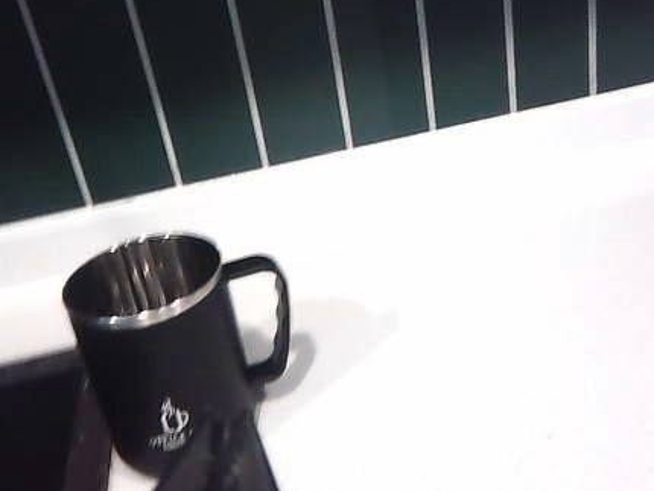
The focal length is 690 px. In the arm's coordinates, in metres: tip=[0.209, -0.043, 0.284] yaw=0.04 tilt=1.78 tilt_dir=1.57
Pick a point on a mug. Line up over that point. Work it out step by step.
Mug: pixel (160, 332)
Going straight down, the gripper lands: below the picture
Error right in the picture ≈ -0.082 m
Error up in the picture ≈ 0.207 m
Picture right, in the arm's axes = (cos(yaw), sin(yaw)) = (cos(0.04), sin(0.04)) = (0.999, 0.040)
Picture up, in the arm's axes = (-sin(yaw), cos(yaw)) = (-0.040, 0.999)
Move = error right × picture right + error up × picture up = -0.082 × (0.999, 0.040) + 0.207 × (-0.040, 0.999) = (-0.090, 0.204) m
Goal = tip + move = (0.209, -0.043) + (-0.090, 0.204) = (0.119, 0.161) m
Length of the move = √((-0.090)² + 0.204²) = 0.223 m
Already lined up (within 0.02 m)? 0.223 ≥ 0.02, so no
